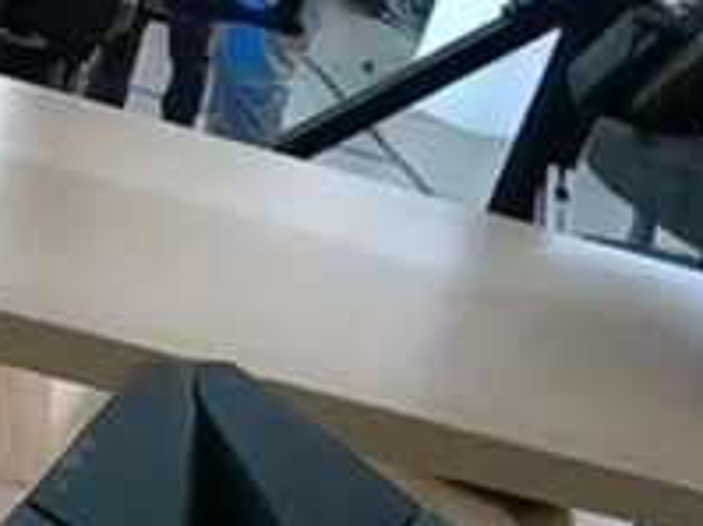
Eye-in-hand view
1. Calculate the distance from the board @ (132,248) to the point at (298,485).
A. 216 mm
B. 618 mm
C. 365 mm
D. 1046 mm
A
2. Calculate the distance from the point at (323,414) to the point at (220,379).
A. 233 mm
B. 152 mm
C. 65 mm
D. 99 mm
B
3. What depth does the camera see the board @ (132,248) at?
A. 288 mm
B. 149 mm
A
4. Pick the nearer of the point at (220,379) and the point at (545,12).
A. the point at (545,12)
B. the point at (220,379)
B
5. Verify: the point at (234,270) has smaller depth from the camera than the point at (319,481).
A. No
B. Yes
A
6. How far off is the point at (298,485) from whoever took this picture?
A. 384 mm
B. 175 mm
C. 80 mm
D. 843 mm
C
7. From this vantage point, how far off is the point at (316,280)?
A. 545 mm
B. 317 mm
B
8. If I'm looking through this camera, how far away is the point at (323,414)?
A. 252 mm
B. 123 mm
A
